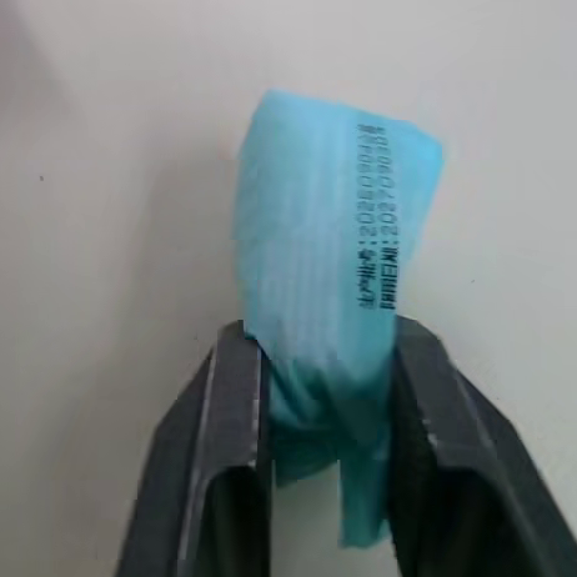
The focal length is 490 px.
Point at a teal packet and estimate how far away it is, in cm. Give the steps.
Pixel: (339, 180)
Opposite edges: (291, 480), (349, 108)
Span in pixels = √((349 - 291)² + (480 - 108)²) = 376 px
Real span ≈ 7.0 cm
Distance from the camera = focal length × real span / span in pixels = 490 × 7.0 / 376 = 9.1 cm
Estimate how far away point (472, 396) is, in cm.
6.5
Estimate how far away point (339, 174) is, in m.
0.09
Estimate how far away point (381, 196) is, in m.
0.09
